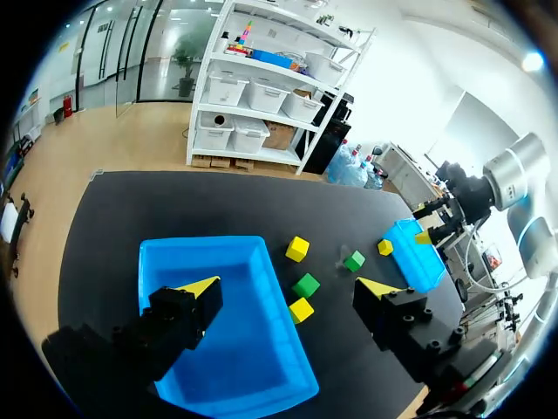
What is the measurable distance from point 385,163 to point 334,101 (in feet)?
6.675

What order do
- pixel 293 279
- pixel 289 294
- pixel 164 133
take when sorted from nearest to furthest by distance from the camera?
pixel 289 294 < pixel 293 279 < pixel 164 133

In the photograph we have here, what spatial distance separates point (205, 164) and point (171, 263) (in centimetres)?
142.4

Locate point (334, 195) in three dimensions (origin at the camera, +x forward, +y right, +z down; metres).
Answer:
(0.539, 0.141, -0.052)

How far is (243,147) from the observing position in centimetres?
145.7

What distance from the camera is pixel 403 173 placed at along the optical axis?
2.810m

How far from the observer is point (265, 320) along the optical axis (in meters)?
0.235

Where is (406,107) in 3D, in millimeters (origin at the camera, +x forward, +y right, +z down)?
(2049, 1851, -1635)

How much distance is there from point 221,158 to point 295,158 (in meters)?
0.725

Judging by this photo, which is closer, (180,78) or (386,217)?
(386,217)

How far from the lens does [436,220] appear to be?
1.454m

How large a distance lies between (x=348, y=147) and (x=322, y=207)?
1.758 metres

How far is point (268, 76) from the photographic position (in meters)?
1.383

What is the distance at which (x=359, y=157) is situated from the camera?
183.2 cm

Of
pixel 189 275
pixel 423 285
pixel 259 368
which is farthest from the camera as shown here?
pixel 423 285

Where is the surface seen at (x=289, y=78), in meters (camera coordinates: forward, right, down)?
(1.436, 0.025, -1.315)

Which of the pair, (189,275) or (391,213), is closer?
(189,275)

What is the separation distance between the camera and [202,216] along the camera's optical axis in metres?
0.318

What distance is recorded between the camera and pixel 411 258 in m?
0.401

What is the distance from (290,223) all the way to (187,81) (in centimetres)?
290.6

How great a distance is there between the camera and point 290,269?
319 millimetres

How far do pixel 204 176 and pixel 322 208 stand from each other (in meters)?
0.303

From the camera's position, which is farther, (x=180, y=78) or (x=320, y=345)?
(x=180, y=78)
